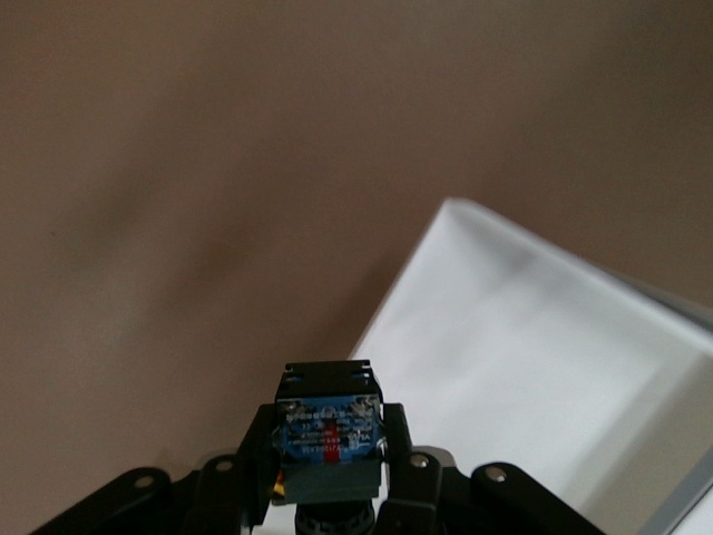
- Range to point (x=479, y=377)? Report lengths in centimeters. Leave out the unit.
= 26.7
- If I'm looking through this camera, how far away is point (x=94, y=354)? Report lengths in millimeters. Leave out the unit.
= 481
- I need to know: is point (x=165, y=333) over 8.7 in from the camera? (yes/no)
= Yes
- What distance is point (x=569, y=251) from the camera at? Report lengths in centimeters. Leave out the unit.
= 45.8
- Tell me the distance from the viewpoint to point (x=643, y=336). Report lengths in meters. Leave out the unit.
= 0.255
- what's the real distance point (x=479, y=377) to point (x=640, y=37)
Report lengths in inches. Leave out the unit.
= 14.6
